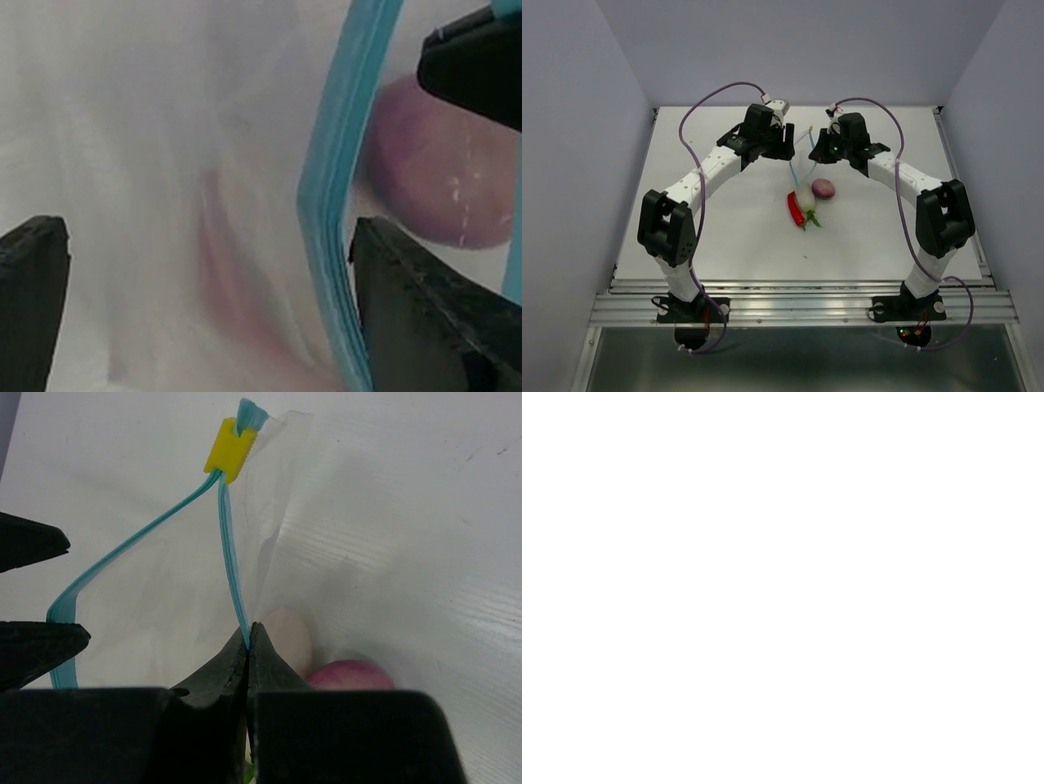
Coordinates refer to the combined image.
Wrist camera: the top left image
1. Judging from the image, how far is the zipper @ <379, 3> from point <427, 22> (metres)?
about 0.189 metres
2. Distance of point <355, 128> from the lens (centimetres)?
about 18.4 centimetres
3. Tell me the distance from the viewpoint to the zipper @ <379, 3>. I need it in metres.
about 0.163 metres
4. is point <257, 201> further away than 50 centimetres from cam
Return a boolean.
false
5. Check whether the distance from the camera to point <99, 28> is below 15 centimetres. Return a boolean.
false
